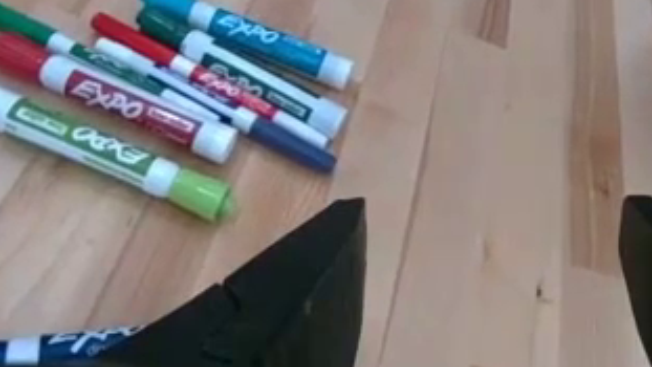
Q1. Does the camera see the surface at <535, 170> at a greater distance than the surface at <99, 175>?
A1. yes

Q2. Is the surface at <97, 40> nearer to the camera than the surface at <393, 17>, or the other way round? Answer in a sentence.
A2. Measured from the camera, the closer of the surface at <393, 17> and the surface at <97, 40> is the surface at <97, 40>.

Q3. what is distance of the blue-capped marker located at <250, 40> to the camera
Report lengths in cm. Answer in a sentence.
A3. In this image, the depth of the blue-capped marker located at <250, 40> is roughly 37.9 centimetres.

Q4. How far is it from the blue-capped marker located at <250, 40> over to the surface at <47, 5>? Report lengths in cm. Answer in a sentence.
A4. A straight line from the blue-capped marker located at <250, 40> to the surface at <47, 5> would be 10.6 centimetres long.

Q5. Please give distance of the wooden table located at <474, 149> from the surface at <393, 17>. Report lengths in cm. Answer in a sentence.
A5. The distance from the wooden table located at <474, 149> to the surface at <393, 17> is 11.0 centimetres.

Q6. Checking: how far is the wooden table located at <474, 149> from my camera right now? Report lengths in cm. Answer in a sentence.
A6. The range from the camera to the wooden table located at <474, 149> is 39.6 centimetres.

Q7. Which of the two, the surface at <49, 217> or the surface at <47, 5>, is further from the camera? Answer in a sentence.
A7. Between the surface at <49, 217> and the surface at <47, 5>, the more distant from the lens is the surface at <47, 5>.

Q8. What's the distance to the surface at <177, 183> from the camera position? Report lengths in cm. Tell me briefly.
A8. The surface at <177, 183> sits 32.2 centimetres from the camera.

